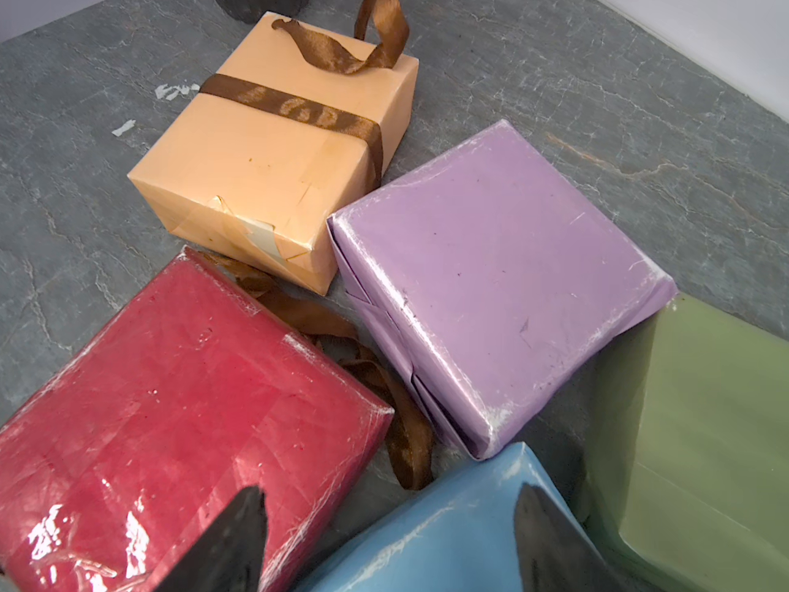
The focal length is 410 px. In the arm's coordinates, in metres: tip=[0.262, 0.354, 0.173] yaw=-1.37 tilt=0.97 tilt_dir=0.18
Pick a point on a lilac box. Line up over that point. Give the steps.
Lilac box: pixel (489, 278)
Spot straight below the gripper: (380, 518)
Gap right in the picture ≈ 0.053 m
Gap up in the picture ≈ 0.101 m
Picture right, in the arm's axes = (cos(yaw), sin(yaw)) = (cos(-1.37), sin(-1.37)) = (0.199, -0.980)
Picture up, in the arm's axes = (-sin(yaw), cos(yaw)) = (0.980, 0.199)
Move = gap right · picture right + gap up · picture up = 0.053 · (0.199, -0.980) + 0.101 · (0.980, 0.199) = (0.110, -0.032) m
Target = tip + move = (0.262, 0.354) + (0.110, -0.032) = (0.372, 0.322) m
Length of the move = √(0.110² + (-0.032)²) = 0.115 m
Lined up to begin with (within 0.02 m)? 0.115 ≥ 0.02, so no
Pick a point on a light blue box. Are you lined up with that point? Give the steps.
Light blue box: pixel (432, 576)
Spot straight below the gripper: (380, 518)
Gap right in the picture ≈ 0.020 m
Gap up in the picture ≈ -0.018 m
Picture right, in the arm's axes = (cos(yaw), sin(yaw)) = (cos(-1.37), sin(-1.37)) = (0.199, -0.980)
Picture up, in the arm's axes = (-sin(yaw), cos(yaw)) = (0.980, 0.199)
Move = gap right · picture right + gap up · picture up = 0.020 · (0.199, -0.980) + (-0.018) · (0.980, 0.199) = (-0.014, -0.023) m
Target = tip + move = (0.262, 0.354) + (-0.014, -0.023) = (0.248, 0.331) m
Length of the move = √((-0.014)² + (-0.023)²) = 0.027 m
Lined up (within 0.02 m)? 0.027 ≥ 0.02, so no
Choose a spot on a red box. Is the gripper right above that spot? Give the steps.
Red box: pixel (165, 425)
Spot straight below the gripper: (380, 518)
Gap right in the picture ≈ -0.096 m
Gap up in the picture ≈ 0.032 m
Picture right, in the arm's axes = (cos(yaw), sin(yaw)) = (cos(-1.37), sin(-1.37)) = (0.199, -0.980)
Picture up, in the arm's axes = (-sin(yaw), cos(yaw)) = (0.980, 0.199)
Move = gap right · picture right + gap up · picture up = -0.096 · (0.199, -0.980) + 0.032 · (0.980, 0.199) = (0.012, 0.100) m
Target = tip + move = (0.262, 0.354) + (0.012, 0.100) = (0.274, 0.454) m
Length of the move = √(0.012² + 0.100²) = 0.101 m
Lined up (within 0.02 m)? 0.101 ≥ 0.02, so no
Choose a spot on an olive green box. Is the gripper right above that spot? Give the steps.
Olive green box: pixel (788, 461)
Spot straight below the gripper: (380, 518)
Gap right in the picture ≈ 0.195 m
Gap up in the picture ≈ 0.025 m
Picture right, in the arm's axes = (cos(yaw), sin(yaw)) = (cos(-1.37), sin(-1.37)) = (0.199, -0.980)
Picture up, in the arm's axes = (-sin(yaw), cos(yaw)) = (0.980, 0.199)
Move = gap right · picture right + gap up · picture up = 0.195 · (0.199, -0.980) + 0.025 · (0.980, 0.199) = (0.063, -0.186) m
Target = tip + move = (0.262, 0.354) + (0.063, -0.186) = (0.325, 0.168) m
Length of the move = √(0.063² + (-0.186)²) = 0.196 m
Lined up (within 0.02 m)? 0.196 ≥ 0.02, so no
